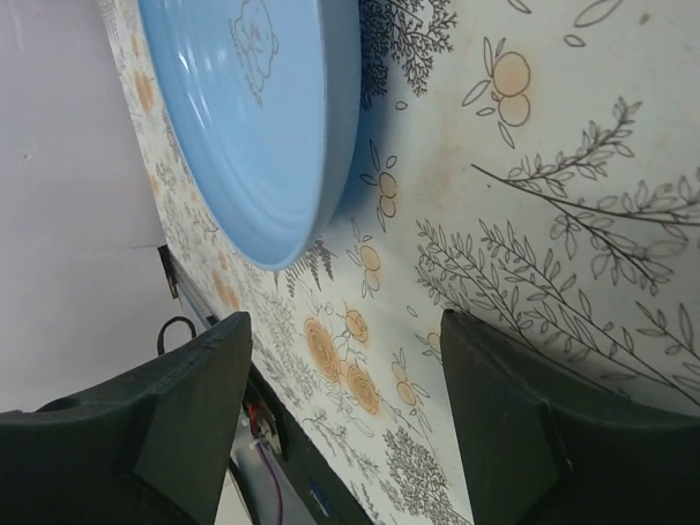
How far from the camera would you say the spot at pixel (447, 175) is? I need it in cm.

13.1 cm

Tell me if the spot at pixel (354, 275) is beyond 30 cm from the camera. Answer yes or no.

no

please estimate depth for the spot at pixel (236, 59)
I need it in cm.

22.0 cm

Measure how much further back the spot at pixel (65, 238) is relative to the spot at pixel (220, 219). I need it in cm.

36.5 cm

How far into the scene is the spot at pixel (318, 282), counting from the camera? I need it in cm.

23.6 cm

